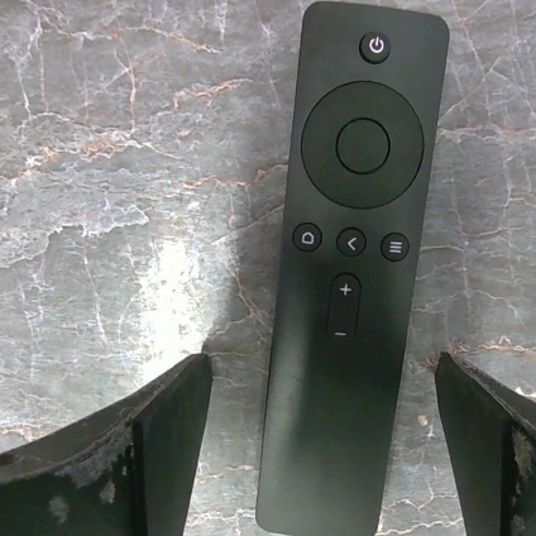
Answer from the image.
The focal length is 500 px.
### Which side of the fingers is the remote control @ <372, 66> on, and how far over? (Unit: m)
right 0.014

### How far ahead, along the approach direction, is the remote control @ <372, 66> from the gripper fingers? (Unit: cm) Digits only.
4.7

